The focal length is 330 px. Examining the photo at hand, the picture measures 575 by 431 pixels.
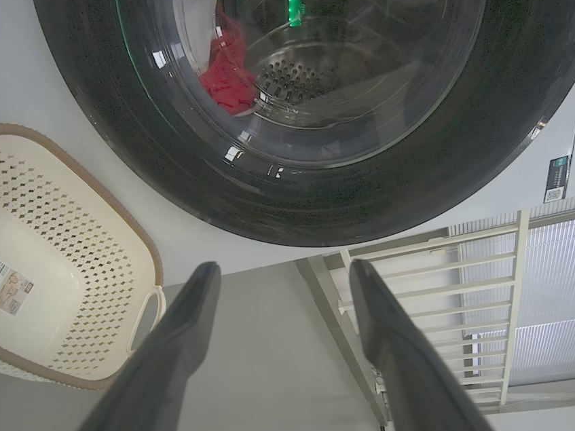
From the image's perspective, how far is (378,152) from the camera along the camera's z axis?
369 millimetres

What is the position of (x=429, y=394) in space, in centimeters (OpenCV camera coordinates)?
(2.7, 3.4, 6.3)

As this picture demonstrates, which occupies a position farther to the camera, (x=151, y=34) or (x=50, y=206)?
(x=50, y=206)

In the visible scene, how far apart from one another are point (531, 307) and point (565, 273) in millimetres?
324

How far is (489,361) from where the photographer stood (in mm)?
2181

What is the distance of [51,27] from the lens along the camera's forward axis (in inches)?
11.46

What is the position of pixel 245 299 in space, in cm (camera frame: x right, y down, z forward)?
(-13.0, 26.1, 102.9)

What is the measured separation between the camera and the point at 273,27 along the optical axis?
40.0 cm

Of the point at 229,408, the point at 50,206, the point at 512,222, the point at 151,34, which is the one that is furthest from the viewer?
the point at 512,222

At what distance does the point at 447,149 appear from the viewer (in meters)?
0.35

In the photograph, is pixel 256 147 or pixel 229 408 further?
pixel 229 408

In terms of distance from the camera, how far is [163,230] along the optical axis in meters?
0.49

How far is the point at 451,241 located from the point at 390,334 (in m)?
1.64

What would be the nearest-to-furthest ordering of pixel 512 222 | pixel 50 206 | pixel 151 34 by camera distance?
pixel 151 34 < pixel 50 206 < pixel 512 222

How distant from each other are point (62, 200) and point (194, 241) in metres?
0.18

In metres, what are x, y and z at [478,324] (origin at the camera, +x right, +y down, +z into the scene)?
(1.062, 0.607, 1.857)

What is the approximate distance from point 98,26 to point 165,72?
70mm

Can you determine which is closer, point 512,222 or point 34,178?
point 34,178

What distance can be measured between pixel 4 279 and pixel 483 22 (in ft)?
1.99

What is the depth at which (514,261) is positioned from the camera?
153.8 cm

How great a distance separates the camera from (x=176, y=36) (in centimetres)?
34.7

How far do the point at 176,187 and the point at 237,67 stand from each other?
0.17 m

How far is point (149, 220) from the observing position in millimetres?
482
